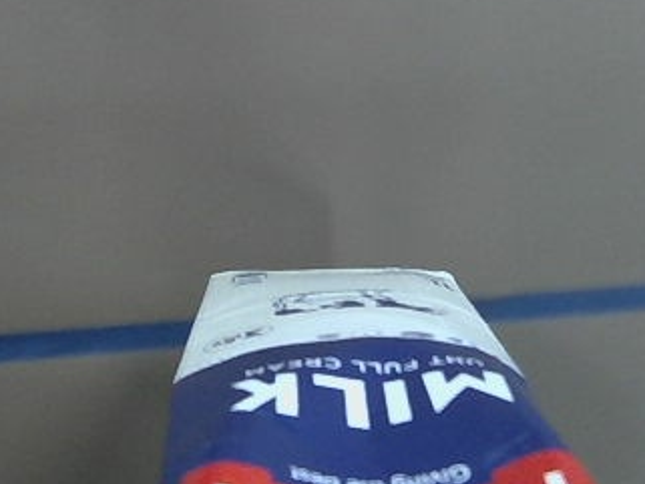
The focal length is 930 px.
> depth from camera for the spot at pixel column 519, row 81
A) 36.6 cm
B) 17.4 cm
A)
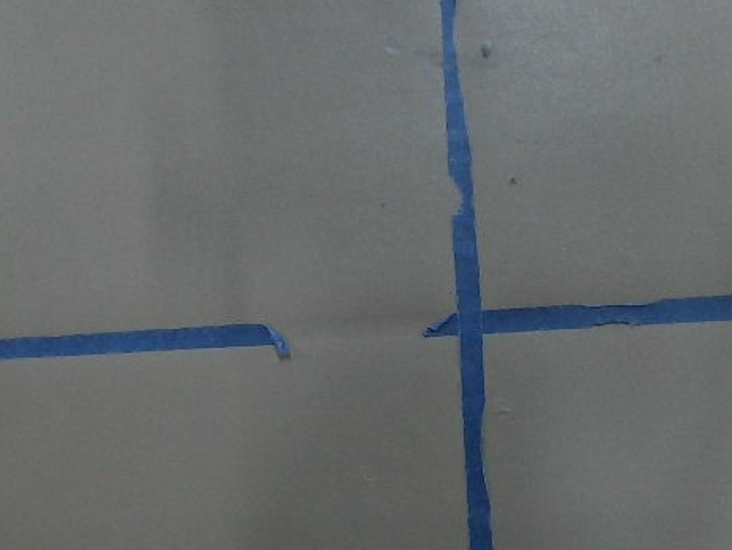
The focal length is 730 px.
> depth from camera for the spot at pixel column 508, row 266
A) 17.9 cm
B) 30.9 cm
B)
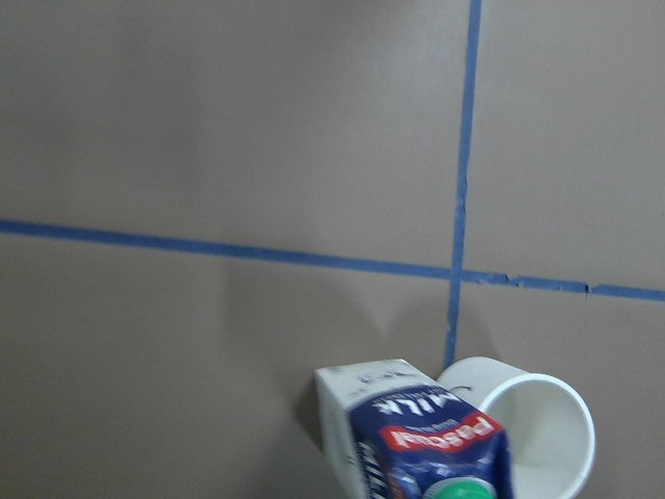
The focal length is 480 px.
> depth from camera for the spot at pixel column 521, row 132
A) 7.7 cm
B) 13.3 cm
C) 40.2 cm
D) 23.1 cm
C)
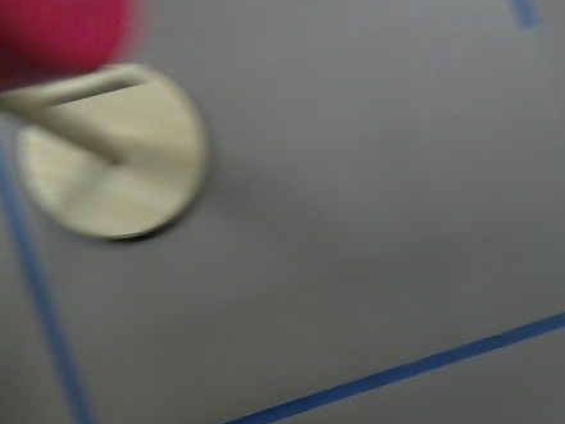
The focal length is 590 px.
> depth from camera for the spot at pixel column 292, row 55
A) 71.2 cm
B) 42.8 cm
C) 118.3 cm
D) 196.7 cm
B)
